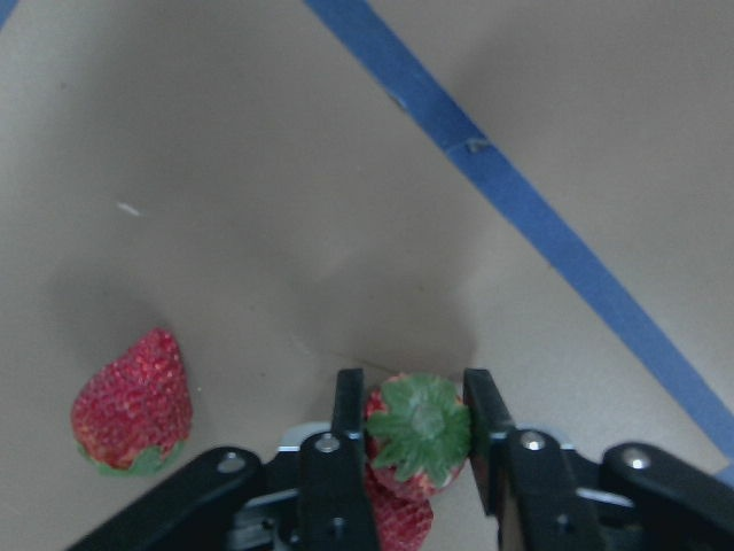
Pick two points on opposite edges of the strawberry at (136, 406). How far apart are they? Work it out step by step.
Real size ≈ 3.0 cm
Edge pixels: (105, 366), (174, 454)
Size in pixels = sqrt((174 - 105)^2 + (454 - 366)^2) = 112 px
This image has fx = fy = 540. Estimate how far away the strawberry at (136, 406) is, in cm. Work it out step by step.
Depth = focal length * real size / size in pixels = 540 * 3.0 / 112 = 14.5 cm
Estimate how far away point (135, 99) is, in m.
0.127
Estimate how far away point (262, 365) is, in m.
0.157
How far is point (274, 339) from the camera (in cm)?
15.3
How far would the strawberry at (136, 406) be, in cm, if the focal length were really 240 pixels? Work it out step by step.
Depth = focal length * real size / size in pixels = 240 * 3.0 / 112 = 6.4 cm
